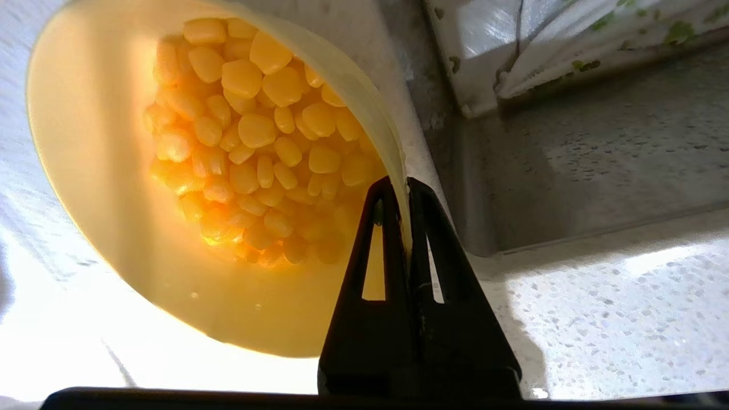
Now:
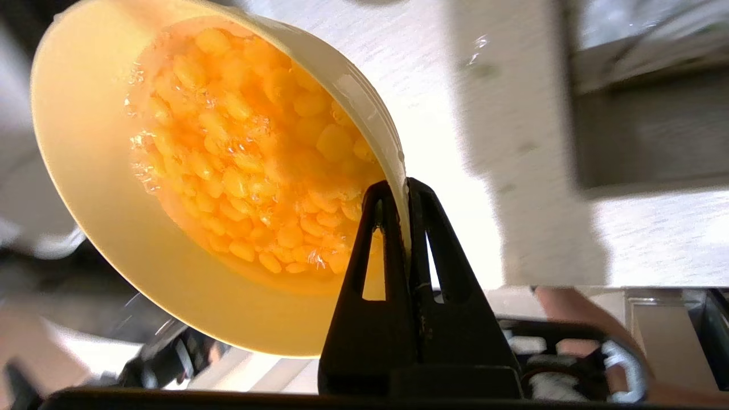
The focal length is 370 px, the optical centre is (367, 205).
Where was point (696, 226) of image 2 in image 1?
[662, 303]
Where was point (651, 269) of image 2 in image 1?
[603, 375]
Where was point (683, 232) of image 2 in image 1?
[643, 313]
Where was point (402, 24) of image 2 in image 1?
out of view
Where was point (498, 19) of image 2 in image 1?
out of view
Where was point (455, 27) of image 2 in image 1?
out of view
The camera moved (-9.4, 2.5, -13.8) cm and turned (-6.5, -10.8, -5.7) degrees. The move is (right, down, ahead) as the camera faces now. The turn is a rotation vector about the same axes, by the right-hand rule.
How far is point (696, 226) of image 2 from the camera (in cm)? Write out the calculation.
Match in image 1: (662, 303)
Lens distortion: small
Without the rotation = (662, 303) rotated by (6.5, 10.8, 5.7) degrees = (773, 310)
Disparity in y = 310 - 226 = 84 px
Pixels from centre = 310 - 205 = 105 px
Depth = (focal length · move down - pixels from centre · move ahead) / disparity = (370 · 2.5 - 105 · (-13.8)) / 84 = (925 - (-1449)) / 84 = 2374 / 84 = 28.3 cm
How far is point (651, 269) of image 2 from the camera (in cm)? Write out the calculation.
Match in image 1: (603, 375)
Lens distortion: small
Without the rotation = (603, 375) rotated by (6.5, 10.8, 5.7) degrees = (680, 375)
Disparity in y = 375 - 269 = 106 px
Pixels from centre = 375 - 205 = 170 px
Depth = (focal length · move down - pixels from centre · move ahead) / disparity = (370 · 2.5 - 170 · (-13.8)) / 106 = (925 - (-2346)) / 106 = 3271 / 106 = 30.9 cm
